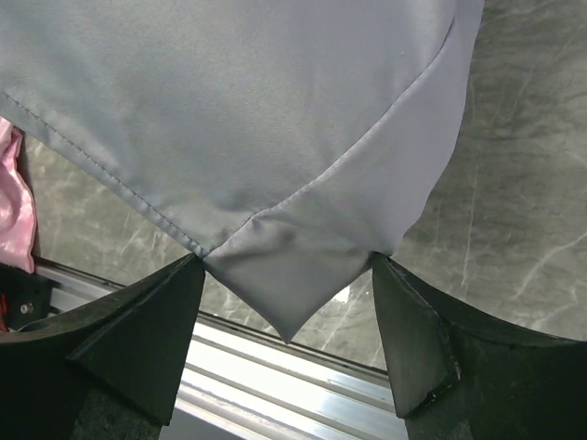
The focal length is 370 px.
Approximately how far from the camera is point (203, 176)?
0.12m

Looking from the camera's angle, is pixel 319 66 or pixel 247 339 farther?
pixel 247 339

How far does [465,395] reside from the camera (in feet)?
0.21

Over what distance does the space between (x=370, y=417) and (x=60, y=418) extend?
27.4 centimetres

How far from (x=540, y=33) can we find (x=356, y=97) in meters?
0.23

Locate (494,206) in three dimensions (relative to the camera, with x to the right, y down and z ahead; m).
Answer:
(0.146, -0.010, 0.260)

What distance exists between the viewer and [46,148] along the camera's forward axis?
435 millimetres

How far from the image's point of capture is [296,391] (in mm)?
313

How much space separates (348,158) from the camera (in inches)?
4.70

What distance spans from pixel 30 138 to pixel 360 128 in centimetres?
48.0

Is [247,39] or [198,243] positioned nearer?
[247,39]

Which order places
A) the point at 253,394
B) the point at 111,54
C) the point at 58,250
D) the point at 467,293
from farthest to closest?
the point at 58,250, the point at 253,394, the point at 467,293, the point at 111,54

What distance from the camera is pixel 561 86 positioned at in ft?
0.81

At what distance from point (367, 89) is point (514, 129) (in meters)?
0.20

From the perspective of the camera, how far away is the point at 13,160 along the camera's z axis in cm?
44.1

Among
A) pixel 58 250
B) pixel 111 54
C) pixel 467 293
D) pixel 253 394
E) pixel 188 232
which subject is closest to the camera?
pixel 111 54

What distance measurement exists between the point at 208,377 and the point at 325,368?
0.12 m

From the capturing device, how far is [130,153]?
119 millimetres

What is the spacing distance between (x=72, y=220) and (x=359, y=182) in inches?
15.87

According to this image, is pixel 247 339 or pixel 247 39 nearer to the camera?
pixel 247 39

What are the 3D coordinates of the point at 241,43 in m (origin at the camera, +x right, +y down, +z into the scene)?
(-0.016, -0.054, 0.110)

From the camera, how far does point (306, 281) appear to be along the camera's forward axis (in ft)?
0.47

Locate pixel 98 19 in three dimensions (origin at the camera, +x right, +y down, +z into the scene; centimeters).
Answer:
(-5.7, -5.9, 10.7)
